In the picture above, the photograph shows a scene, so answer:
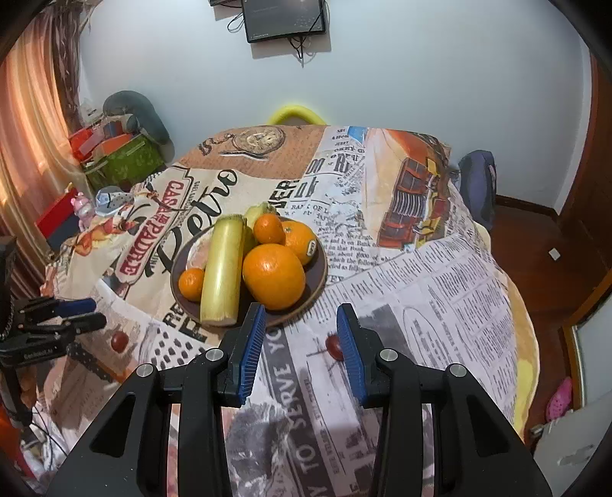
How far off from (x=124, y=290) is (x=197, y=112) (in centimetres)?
134.6

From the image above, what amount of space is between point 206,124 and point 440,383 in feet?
5.22

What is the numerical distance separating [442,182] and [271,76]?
108.8cm

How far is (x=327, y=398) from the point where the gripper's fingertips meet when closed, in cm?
10.8

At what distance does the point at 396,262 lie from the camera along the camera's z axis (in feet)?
0.90

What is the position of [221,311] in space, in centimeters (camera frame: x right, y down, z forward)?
(-6.6, 5.0, 19.0)

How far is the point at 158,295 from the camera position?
27.2 cm

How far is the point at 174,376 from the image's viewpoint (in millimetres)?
65

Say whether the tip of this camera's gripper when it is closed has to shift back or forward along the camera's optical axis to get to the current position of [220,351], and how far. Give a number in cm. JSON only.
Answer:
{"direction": "back", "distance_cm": 5.2}

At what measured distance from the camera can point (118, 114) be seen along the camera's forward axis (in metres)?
1.01

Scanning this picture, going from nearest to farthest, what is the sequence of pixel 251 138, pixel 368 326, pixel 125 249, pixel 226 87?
pixel 368 326
pixel 125 249
pixel 251 138
pixel 226 87

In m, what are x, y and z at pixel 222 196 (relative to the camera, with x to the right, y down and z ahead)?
(-0.143, -0.106, 0.416)

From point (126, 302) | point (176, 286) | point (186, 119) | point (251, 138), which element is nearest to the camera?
point (176, 286)

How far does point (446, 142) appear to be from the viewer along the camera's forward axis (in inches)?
41.52

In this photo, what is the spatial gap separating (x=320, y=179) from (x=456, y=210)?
0.825 ft

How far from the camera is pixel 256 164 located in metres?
0.48

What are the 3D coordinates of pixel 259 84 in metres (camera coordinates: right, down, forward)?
(-0.219, -0.920, 1.039)

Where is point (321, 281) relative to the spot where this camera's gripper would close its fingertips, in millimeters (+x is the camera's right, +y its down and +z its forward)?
(23, -5, 128)

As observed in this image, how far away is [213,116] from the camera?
1.20 m

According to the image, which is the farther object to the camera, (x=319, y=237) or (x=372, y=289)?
(x=319, y=237)

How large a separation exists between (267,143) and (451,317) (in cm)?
51.6

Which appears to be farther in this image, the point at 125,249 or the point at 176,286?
the point at 125,249

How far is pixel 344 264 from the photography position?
28.3 centimetres

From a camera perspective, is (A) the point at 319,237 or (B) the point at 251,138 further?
(B) the point at 251,138

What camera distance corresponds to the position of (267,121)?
3.924 feet

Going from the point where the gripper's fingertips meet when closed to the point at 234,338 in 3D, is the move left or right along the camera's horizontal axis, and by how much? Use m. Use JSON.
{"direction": "left", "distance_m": 0.028}

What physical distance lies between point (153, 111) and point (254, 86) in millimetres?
712
